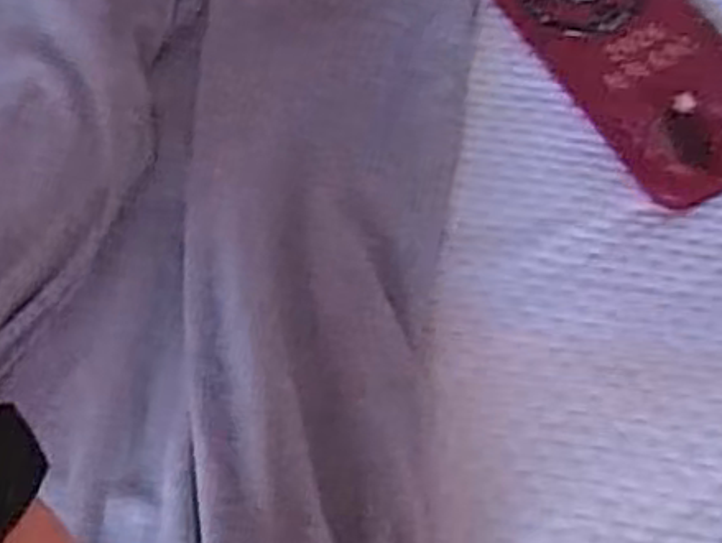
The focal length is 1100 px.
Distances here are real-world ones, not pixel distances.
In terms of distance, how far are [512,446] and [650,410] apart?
0.199 feet

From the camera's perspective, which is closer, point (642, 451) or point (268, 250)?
point (642, 451)

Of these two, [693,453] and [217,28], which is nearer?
[693,453]

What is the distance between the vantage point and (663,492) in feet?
1.451

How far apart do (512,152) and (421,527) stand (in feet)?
0.631

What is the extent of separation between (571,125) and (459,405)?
0.527ft

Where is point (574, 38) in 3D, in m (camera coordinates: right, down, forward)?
(0.109, -0.119, 0.558)

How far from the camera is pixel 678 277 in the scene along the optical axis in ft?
1.625

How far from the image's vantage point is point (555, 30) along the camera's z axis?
56.4cm

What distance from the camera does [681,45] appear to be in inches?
21.60

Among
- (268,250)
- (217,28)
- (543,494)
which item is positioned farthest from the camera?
(217,28)

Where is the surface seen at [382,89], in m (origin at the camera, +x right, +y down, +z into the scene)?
(0.011, -0.091, 0.547)

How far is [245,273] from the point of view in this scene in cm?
49.5

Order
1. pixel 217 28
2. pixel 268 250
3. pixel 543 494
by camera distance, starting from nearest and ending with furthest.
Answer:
1. pixel 543 494
2. pixel 268 250
3. pixel 217 28

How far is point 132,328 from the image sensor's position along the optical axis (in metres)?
0.479

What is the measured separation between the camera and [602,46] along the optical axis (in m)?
0.551

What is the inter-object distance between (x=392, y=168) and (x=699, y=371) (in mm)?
168

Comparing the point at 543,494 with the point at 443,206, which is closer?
the point at 543,494

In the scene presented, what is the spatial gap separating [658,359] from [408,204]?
0.133 meters

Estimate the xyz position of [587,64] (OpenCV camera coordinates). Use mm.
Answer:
(114, -104, 550)

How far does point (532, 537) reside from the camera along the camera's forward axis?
1.428 feet

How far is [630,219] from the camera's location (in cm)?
51.1

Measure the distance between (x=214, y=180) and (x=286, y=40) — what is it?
0.089 m
